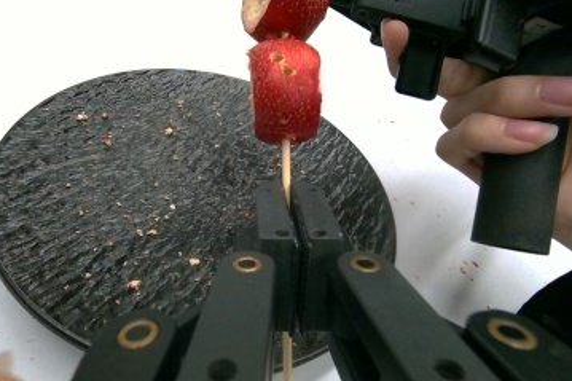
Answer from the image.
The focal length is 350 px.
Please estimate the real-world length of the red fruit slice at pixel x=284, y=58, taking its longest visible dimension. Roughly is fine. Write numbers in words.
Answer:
three centimetres
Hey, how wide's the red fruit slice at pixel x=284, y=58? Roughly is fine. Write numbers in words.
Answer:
two centimetres
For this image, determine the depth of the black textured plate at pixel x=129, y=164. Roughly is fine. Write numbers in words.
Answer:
nineteen centimetres
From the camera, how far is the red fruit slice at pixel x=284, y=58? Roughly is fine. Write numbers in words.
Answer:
nine centimetres
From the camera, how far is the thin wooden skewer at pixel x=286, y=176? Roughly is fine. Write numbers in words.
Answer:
eleven centimetres
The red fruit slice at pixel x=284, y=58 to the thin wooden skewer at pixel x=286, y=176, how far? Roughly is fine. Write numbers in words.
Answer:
four centimetres
